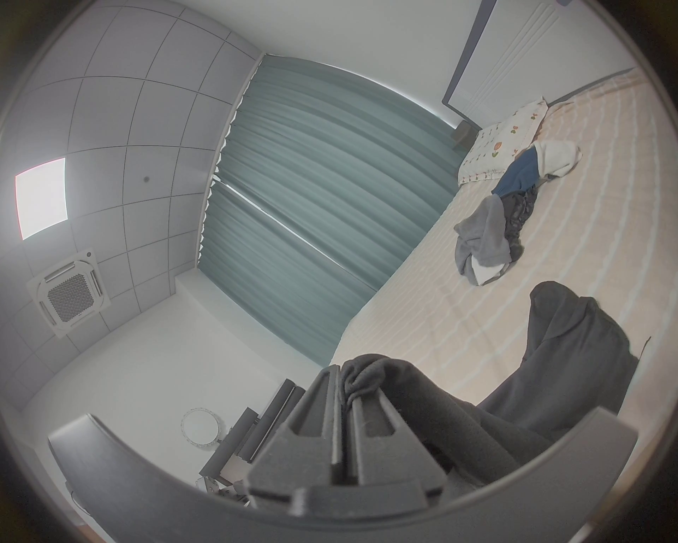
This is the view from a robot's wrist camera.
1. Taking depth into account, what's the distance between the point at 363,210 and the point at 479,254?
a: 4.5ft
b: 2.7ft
a
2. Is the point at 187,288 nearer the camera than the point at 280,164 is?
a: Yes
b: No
b
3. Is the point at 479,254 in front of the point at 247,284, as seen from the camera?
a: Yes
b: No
a
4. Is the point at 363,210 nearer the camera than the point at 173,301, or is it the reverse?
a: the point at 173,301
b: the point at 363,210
b
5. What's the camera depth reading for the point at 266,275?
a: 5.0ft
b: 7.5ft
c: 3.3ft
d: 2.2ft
b
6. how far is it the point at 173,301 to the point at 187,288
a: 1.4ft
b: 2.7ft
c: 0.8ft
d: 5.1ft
a
